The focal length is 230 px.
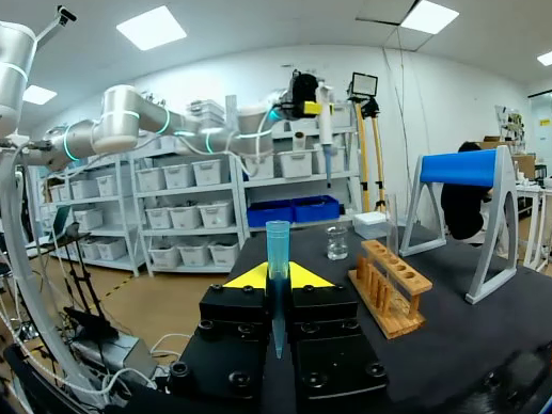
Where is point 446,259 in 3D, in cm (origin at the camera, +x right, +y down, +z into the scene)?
(43.2, 14.9, 44.3)

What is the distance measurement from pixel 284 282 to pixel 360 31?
2974 millimetres

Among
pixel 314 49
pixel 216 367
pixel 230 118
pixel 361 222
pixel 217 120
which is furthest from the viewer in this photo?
pixel 314 49

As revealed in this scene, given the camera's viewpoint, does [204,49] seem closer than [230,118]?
No

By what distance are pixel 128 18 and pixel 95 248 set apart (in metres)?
2.805

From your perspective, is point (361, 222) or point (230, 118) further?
point (230, 118)

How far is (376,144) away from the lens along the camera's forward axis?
6.785ft

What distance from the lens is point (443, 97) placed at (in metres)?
2.336

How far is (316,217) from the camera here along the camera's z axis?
6.655ft

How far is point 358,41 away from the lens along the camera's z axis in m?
2.177

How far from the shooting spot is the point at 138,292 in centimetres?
184.7

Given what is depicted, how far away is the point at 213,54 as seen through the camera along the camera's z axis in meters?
2.346

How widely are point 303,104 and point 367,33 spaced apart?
2648 mm

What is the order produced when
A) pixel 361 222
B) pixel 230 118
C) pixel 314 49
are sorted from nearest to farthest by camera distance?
pixel 361 222 < pixel 230 118 < pixel 314 49

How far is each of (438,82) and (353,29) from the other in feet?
5.166

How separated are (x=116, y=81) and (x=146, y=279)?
111.80 inches

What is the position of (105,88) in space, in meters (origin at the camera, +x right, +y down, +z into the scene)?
(-2.747, -1.783, 2.425)

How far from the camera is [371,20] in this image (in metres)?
1.699

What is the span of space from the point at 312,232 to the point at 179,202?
2.124 meters

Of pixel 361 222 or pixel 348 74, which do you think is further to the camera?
pixel 348 74

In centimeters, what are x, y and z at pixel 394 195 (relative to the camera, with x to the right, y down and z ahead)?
(19.7, -1.5, 33.9)

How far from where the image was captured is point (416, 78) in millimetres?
2321

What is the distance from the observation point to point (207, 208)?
6.837 feet
